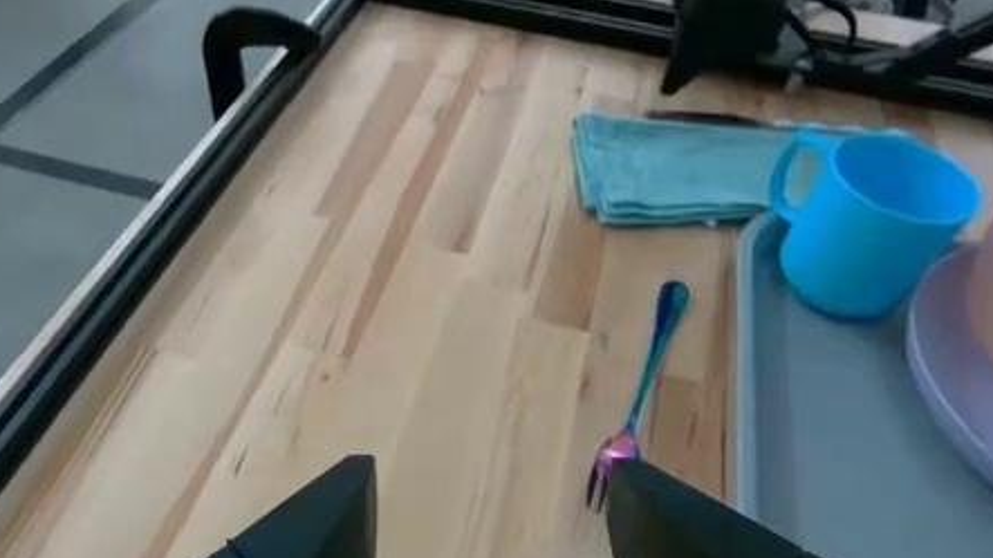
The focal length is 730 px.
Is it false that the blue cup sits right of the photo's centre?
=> no
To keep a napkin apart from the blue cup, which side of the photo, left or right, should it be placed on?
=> left
